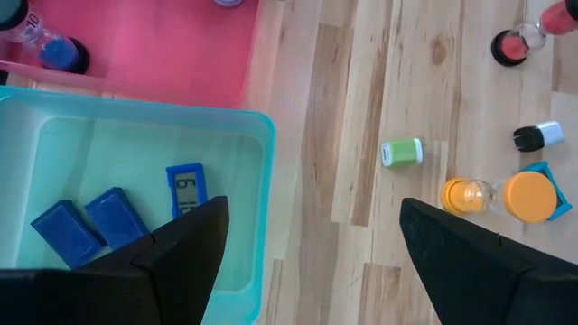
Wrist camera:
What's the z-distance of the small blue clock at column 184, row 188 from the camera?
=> 29.8 cm
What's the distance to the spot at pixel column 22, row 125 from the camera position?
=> 29.4 cm
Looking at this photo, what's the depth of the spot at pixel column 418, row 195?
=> 33.9 cm
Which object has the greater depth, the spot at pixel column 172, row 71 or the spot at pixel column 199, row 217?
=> the spot at pixel column 172, row 71
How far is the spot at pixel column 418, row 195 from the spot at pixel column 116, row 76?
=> 36.4 cm
